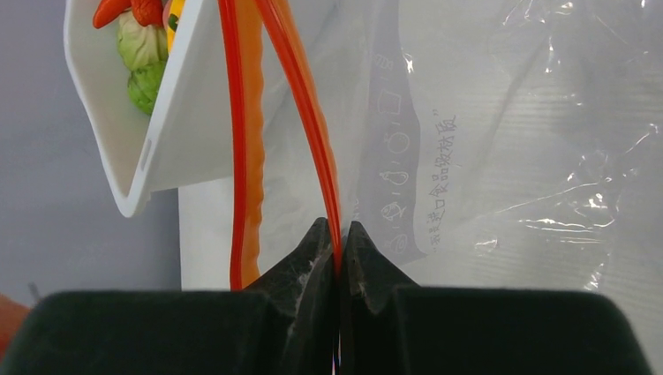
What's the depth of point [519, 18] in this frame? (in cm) Approx. 24.6 cm.
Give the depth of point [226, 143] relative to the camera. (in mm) Approx. 408 mm.
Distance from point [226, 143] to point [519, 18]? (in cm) Approx. 29.4 cm.
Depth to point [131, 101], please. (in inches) Approx. 19.0 in.
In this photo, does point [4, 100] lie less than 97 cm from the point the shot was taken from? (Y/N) Y.
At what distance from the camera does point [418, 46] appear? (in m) Approx. 0.303 m.
